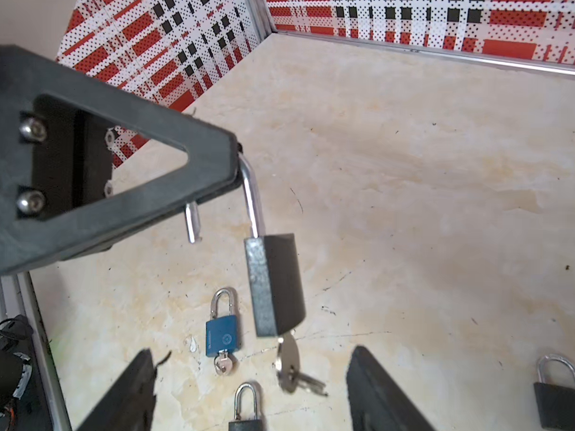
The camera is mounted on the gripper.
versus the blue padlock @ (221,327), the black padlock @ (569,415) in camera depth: closer
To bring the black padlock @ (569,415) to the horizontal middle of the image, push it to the left.
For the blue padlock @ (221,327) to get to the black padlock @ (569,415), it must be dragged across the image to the right.
